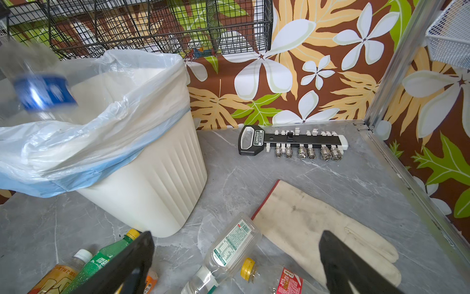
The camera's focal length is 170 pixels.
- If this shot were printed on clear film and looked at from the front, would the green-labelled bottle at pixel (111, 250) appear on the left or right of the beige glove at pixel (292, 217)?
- left
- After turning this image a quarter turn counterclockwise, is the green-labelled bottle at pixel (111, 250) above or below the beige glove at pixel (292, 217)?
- below
